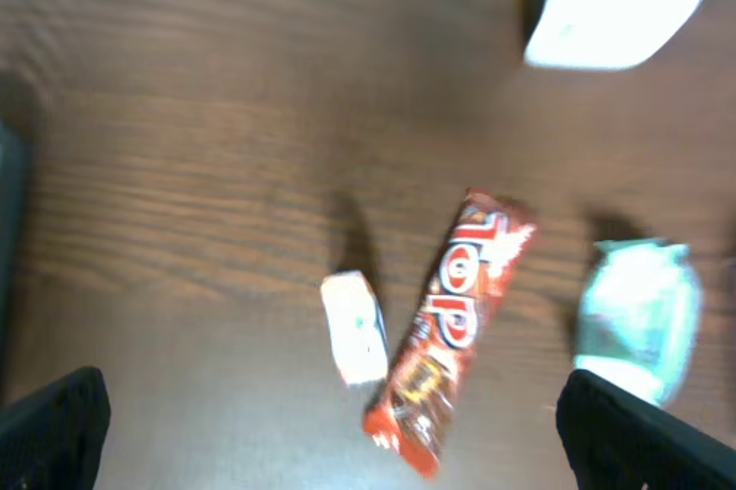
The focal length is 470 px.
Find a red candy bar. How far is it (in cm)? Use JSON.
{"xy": [408, 418], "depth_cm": 28.2}
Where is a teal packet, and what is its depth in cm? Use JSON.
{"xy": [640, 300], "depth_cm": 27.1}
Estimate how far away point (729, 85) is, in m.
0.331
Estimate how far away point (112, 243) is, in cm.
32.7
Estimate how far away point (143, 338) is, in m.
0.317
